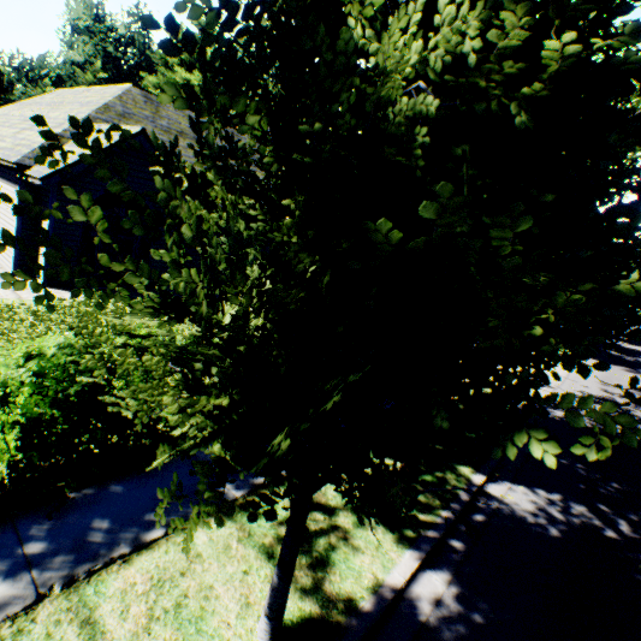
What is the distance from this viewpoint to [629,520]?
7464 mm

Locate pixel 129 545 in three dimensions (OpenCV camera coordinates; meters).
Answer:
(-2.06, 2.40, 4.21)

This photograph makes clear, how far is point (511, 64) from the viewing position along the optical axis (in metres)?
1.42

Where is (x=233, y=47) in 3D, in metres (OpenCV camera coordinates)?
(-0.44, -1.39, 1.86)

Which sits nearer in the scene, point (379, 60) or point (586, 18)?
point (379, 60)

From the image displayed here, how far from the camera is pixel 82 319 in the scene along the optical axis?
2.91m

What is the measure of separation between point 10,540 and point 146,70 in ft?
253

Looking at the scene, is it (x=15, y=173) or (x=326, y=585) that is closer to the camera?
(x=326, y=585)

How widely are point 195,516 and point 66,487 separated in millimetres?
2490

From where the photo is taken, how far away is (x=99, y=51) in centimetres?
4992

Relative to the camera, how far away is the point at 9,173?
11740 millimetres

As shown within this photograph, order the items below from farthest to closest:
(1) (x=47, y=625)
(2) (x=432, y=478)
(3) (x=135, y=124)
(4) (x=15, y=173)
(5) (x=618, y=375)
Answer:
(5) (x=618, y=375) → (3) (x=135, y=124) → (4) (x=15, y=173) → (2) (x=432, y=478) → (1) (x=47, y=625)

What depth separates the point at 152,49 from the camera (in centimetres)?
5763

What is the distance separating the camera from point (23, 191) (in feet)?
5.09

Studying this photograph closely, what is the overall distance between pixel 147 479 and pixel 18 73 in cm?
6993

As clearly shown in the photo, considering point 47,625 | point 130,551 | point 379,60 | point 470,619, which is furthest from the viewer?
point 470,619

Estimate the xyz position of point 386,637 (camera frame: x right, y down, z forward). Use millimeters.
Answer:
(663, 3223, 4163)

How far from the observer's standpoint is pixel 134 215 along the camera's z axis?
65.8 inches

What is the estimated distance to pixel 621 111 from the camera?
5.20 feet

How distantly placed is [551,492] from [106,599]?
757 centimetres

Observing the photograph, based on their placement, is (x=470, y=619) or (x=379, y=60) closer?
(x=379, y=60)

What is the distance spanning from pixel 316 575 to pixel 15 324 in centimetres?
841
